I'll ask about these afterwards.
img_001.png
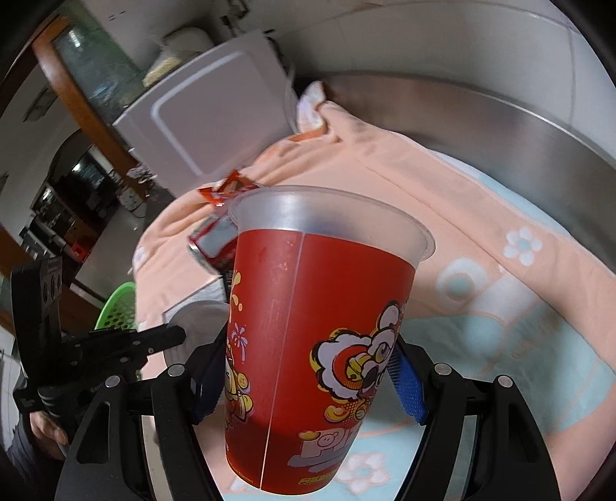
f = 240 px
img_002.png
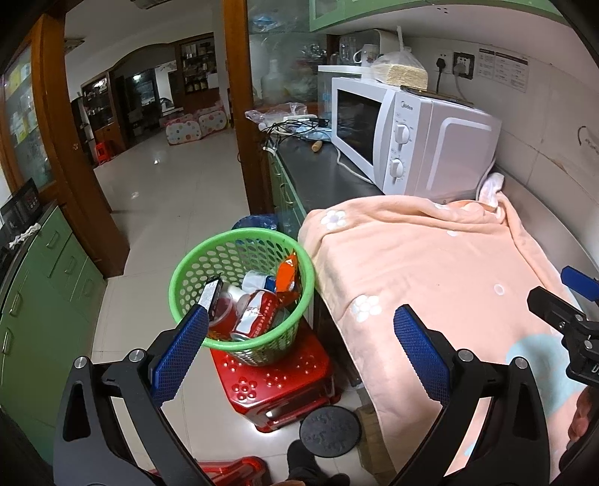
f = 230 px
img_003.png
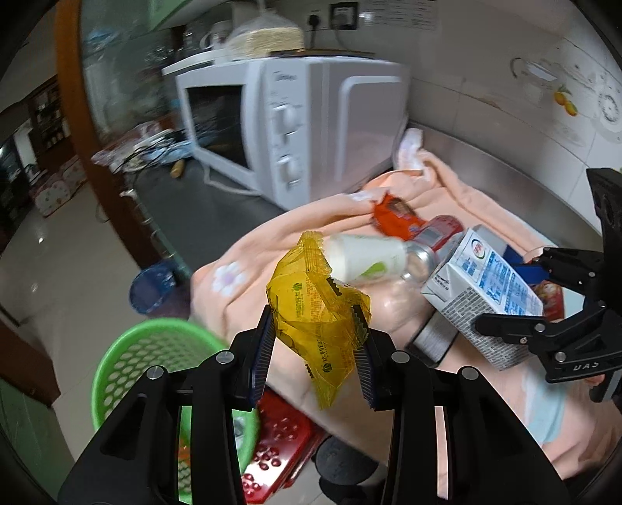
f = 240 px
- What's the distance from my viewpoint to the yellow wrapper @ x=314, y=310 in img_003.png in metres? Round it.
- Approximately 0.10 m.
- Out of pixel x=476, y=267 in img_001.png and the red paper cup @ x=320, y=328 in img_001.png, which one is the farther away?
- That would be pixel x=476, y=267 in img_001.png.
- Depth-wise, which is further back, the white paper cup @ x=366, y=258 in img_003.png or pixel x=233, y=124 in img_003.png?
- Farther: pixel x=233, y=124 in img_003.png
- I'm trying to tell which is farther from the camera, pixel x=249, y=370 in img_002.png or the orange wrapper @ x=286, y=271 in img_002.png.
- Pixel x=249, y=370 in img_002.png is further.
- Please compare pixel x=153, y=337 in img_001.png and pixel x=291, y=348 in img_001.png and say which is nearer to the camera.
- The nearer one is pixel x=291, y=348 in img_001.png.
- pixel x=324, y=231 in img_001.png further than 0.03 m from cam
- Yes.
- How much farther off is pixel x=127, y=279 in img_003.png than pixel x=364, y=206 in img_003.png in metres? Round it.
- My estimate is 0.82 m.
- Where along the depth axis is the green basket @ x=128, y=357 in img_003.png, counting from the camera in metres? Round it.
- Its depth is about 0.27 m.
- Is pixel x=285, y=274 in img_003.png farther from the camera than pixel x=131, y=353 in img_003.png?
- No.
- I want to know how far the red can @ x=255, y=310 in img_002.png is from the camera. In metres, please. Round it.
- Maybe 0.40 m.
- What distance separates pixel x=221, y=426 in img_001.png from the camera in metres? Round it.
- About 0.18 m.
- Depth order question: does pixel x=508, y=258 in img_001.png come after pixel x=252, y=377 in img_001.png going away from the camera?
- Yes.
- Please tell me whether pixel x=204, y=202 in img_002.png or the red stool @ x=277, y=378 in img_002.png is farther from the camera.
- Pixel x=204, y=202 in img_002.png sits farther back.
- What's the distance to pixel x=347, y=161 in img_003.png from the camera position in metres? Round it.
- 0.35 m, roughly.
